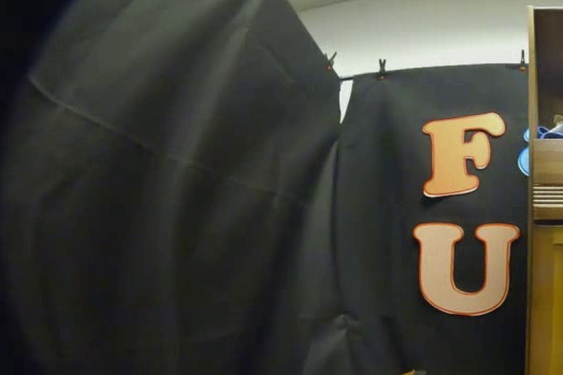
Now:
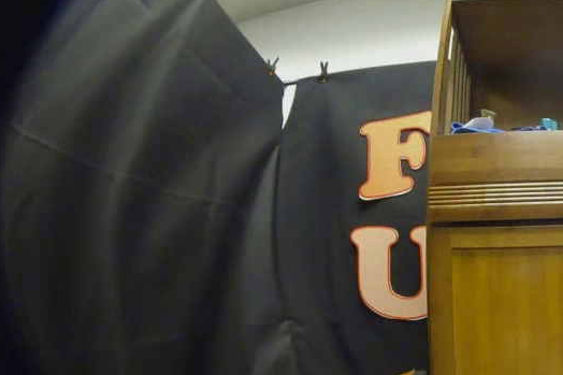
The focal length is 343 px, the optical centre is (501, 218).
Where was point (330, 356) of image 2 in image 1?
[382, 351]
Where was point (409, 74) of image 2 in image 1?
[467, 76]
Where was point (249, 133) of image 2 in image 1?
[311, 126]
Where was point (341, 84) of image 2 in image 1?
[400, 82]
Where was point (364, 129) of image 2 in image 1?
[428, 127]
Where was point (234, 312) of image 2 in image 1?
[291, 304]
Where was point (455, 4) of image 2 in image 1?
[536, 13]
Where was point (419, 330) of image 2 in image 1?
[478, 325]
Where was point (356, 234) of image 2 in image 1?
[419, 230]
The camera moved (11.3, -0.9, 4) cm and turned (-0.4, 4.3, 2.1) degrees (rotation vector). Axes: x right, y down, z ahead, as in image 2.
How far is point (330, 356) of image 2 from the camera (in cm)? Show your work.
In image 1: (382, 351)
Lens distortion: too large to triangulate
Depth ≈ 93.4 cm
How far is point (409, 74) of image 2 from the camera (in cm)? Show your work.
In image 1: (467, 76)
Lens distortion: too large to triangulate
Depth ≈ 113.3 cm
